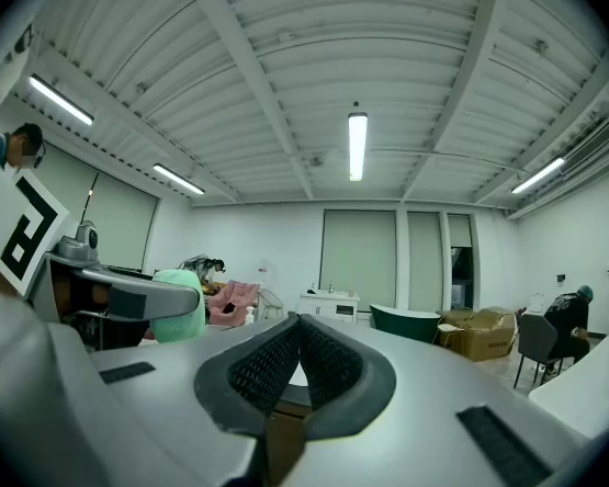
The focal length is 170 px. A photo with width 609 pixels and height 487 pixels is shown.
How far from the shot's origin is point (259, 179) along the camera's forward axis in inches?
125.48

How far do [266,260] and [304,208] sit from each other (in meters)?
1.464

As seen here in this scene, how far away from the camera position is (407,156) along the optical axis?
2081 mm

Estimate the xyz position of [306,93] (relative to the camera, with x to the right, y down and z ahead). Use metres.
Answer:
(0.030, -1.549, 1.345)

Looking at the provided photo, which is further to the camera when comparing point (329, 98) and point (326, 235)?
point (326, 235)

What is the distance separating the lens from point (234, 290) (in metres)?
2.807

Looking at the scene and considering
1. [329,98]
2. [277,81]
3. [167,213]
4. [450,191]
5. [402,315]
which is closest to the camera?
[277,81]

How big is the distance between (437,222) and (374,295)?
214.7 cm

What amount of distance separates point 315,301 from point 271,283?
1.166 meters

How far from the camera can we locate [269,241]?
3735 mm

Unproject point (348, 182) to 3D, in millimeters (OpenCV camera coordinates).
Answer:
(861, -1183, 3052)

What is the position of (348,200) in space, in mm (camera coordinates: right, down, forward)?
(980, -960, 3547)

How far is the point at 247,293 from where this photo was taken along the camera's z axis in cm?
276.8

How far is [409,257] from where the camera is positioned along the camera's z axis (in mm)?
3104

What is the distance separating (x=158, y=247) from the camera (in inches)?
140.60

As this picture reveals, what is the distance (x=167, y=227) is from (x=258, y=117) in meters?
4.025

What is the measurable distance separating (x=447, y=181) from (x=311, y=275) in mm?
3263

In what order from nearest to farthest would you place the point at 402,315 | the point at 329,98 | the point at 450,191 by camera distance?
1. the point at 329,98
2. the point at 402,315
3. the point at 450,191

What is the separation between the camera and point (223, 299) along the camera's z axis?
8.370ft

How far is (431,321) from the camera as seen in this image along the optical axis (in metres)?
2.178

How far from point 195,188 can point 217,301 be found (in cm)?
225.3

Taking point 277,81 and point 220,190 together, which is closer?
point 277,81

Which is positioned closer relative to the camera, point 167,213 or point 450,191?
point 450,191
